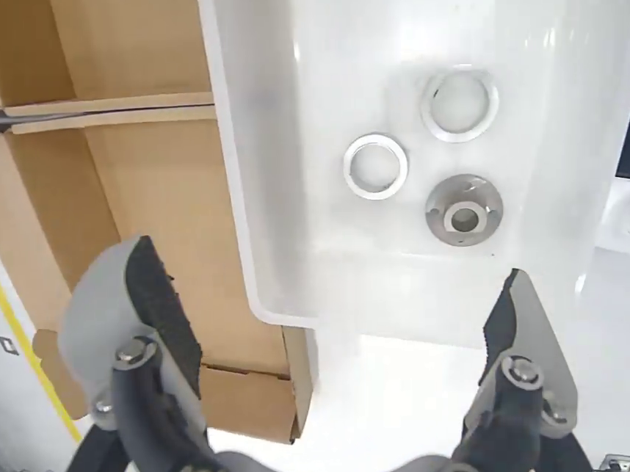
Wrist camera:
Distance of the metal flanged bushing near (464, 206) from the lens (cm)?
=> 24.5 centimetres
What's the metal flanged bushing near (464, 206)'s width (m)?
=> 0.055 metres
